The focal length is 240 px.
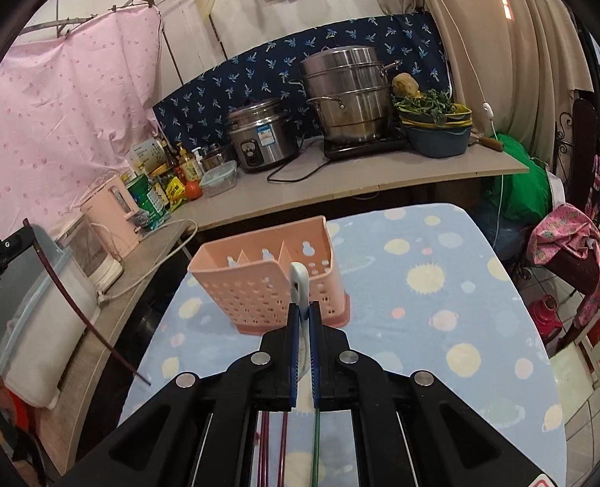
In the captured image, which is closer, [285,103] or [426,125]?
[426,125]

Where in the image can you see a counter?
(381,172)

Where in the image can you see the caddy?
(270, 286)

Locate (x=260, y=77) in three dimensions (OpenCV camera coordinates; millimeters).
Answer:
(-182, -753, 892)

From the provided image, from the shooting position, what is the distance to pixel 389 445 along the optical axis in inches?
1.54

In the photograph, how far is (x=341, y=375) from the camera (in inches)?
2.80

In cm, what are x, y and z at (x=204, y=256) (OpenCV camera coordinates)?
(-14.1, 1.8, 33.7)

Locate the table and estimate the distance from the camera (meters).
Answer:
(439, 340), 0.252 meters

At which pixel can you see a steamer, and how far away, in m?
(348, 98), 0.616 m

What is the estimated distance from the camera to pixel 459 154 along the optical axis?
58.3 centimetres

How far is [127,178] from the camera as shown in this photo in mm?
859

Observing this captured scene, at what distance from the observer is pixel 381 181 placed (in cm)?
57.4

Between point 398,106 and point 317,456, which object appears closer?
point 317,456

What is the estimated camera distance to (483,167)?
19.79 inches

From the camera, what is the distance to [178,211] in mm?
883

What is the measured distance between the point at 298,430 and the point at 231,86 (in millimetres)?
1232

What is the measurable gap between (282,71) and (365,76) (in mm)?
477

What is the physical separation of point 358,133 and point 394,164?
16.1cm

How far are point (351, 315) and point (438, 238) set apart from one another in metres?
0.223

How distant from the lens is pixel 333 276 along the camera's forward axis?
0.921ft

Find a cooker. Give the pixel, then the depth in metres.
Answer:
(260,135), 0.802 metres

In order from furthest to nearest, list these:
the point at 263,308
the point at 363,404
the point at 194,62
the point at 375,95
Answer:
the point at 194,62, the point at 375,95, the point at 263,308, the point at 363,404
